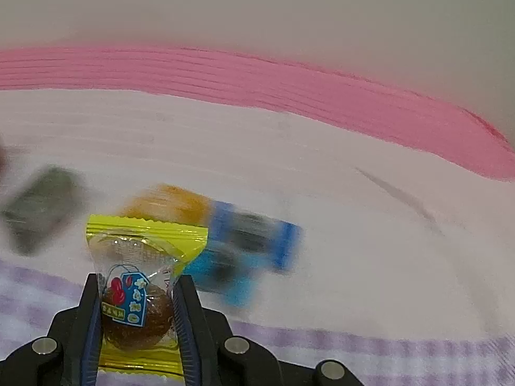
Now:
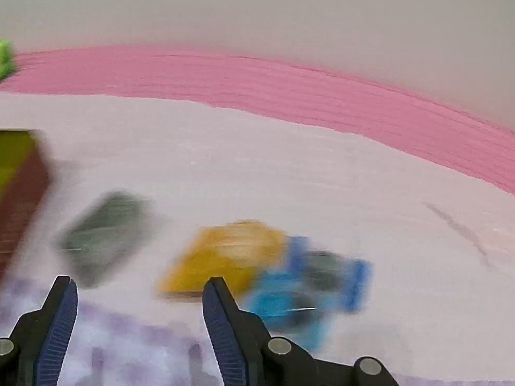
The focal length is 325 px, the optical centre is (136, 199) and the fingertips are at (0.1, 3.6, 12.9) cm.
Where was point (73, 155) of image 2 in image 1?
[19, 142]
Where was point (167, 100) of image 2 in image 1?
[110, 90]
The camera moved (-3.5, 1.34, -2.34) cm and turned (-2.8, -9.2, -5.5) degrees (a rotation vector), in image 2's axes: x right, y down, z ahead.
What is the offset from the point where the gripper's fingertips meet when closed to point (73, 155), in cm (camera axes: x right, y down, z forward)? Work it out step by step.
Same point in image 1: (19, 142)
Lens distortion: too large to triangulate
Estimated depth ~ 29.8 cm
Right of the camera = (x - centre x) * depth / focal length = (73 - 136) * 29.8 / 325 = -5.8 cm
Down from the camera = (y - centre y) * depth / focal length = (155 - 199) * 29.8 / 325 = -4.0 cm
Offset = (right, down, depth) - fingertips = (-5.8, -4.0, 29.8) - (0.1, 3.6, 12.9) = (-5.9, -7.6, 16.9) cm
Would closing now pinch that exact spot? no
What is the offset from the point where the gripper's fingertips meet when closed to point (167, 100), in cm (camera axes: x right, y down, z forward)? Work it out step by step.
Same point in image 1: (110, 90)
Lens distortion: too large to triangulate
Estimated depth ~ 34.2 cm
Right of the camera ~ 3.4 cm
Down from the camera ~ -10.9 cm
Offset = (right, down, depth) - fingertips = (3.4, -10.9, 34.2) - (0.1, 3.6, 12.9) = (3.3, -14.5, 21.3) cm
Would closing now pinch that exact spot? no
